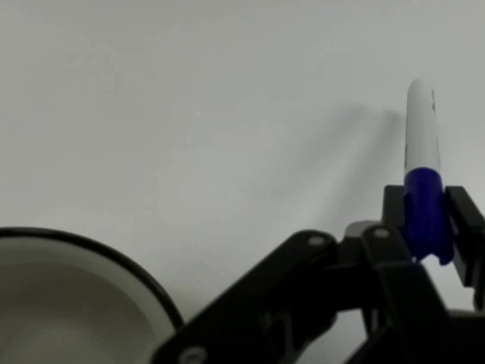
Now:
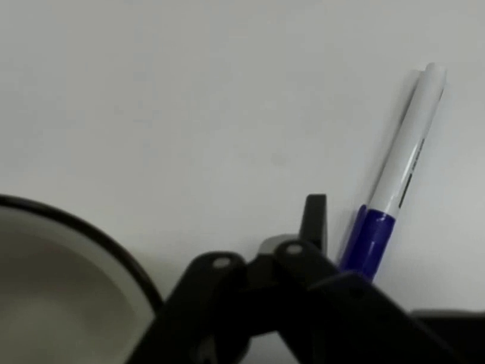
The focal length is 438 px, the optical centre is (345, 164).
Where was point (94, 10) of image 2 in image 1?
[109, 54]
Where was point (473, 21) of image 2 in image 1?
[456, 57]
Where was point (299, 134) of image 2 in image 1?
[296, 164]
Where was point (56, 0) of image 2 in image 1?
[75, 46]
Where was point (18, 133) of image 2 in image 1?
[39, 167]
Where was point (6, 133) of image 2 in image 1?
[28, 168]
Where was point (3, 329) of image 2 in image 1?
[24, 349]
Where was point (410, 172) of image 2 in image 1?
hidden
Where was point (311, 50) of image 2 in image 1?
[307, 86]
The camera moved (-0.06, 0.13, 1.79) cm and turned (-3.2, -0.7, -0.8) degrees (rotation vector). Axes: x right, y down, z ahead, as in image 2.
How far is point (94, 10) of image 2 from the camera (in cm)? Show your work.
In image 1: (109, 54)
Lens distortion: small
Without the rotation = (109, 54) rotated by (3.2, 0.7, 0.8) degrees = (114, 25)
Disparity in x = 114 − 94 = 20 px
Pixels from centre = 114 − 345 = -231 px
Depth = (focal length × move right − pixels from centre × move ahead) / disparity = (438 × (-0.06) − (-231) × 1.79) / 20 = (-26.28 − (-413.49)) / 20 = 387.21 / 20 = 19.4 cm
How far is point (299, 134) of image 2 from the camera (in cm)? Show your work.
In image 1: (296, 164)
Lens distortion: small
Without the rotation = (296, 164) rotated by (3.2, 0.7, 0.8) degrees = (302, 139)
Disparity in y = 139 − 134 = 5 px, too small to triangulate
Depth ≈ 22.4 cm
